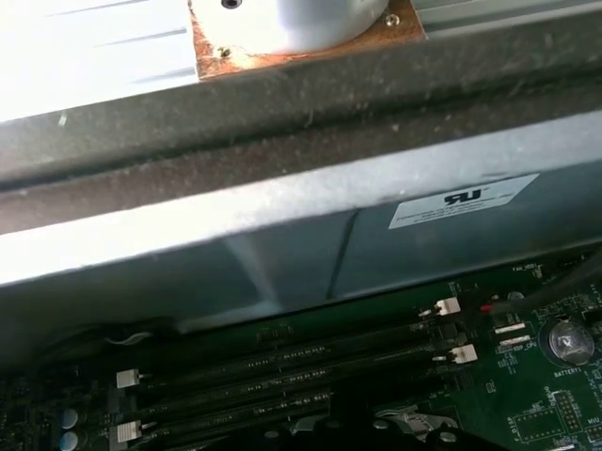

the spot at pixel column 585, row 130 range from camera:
4 cm
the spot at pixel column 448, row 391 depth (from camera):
16 cm
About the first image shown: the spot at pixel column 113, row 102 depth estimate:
4 cm
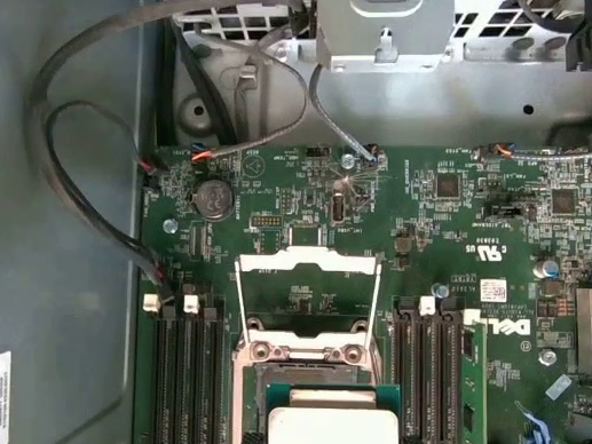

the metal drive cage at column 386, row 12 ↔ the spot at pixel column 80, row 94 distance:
12 cm
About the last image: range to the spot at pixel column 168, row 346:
23 cm
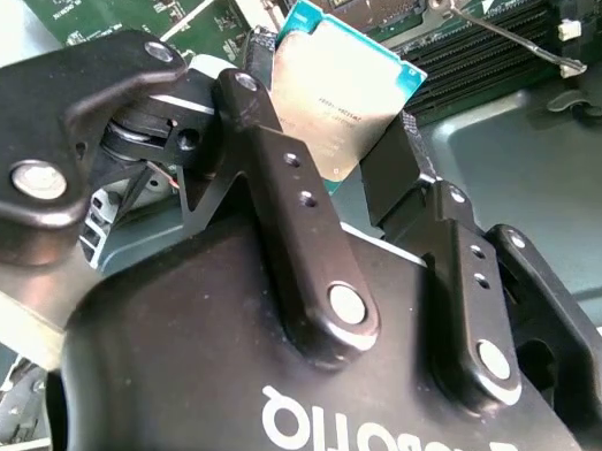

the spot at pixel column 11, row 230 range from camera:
6 cm
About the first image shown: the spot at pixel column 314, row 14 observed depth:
23 cm
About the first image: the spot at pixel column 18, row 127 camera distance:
4 cm
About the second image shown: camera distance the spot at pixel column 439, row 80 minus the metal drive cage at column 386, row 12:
10 cm
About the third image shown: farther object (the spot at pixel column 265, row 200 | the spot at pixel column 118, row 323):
the spot at pixel column 265, row 200
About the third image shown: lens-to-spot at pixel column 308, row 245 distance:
8 cm
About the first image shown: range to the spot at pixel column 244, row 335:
17 cm
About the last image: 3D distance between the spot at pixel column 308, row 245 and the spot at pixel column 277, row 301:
1 cm
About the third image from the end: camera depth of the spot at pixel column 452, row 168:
4 cm
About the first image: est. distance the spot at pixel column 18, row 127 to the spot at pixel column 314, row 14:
23 cm
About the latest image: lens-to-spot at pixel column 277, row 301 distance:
8 cm
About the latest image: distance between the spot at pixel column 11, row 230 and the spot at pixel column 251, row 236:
4 cm
